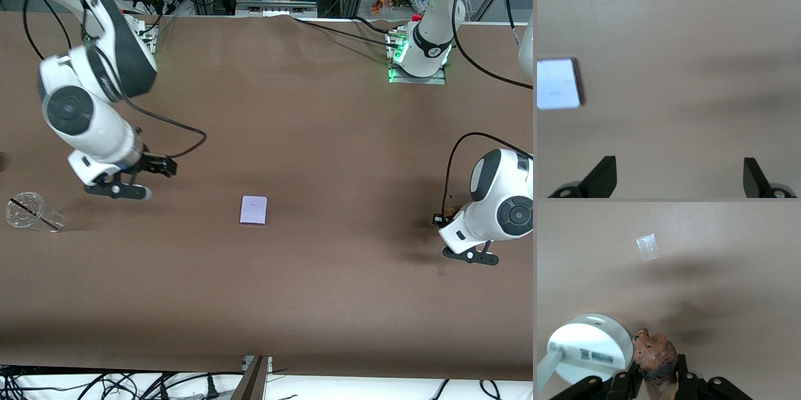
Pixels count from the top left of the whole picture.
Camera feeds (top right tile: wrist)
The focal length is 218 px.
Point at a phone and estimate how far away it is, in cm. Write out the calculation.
Pixel: (553, 84)
Edges: (551, 59), (556, 109)
Span in pixels = √((556 - 551)² + (109 - 59)²) = 50 px
Real span ≈ 9.0 cm
Distance from the camera = focal length × real span / span in pixels = 218 × 9.0 / 50 = 39.2 cm
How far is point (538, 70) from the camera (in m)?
0.372
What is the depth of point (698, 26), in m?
0.363
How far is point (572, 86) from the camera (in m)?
0.379
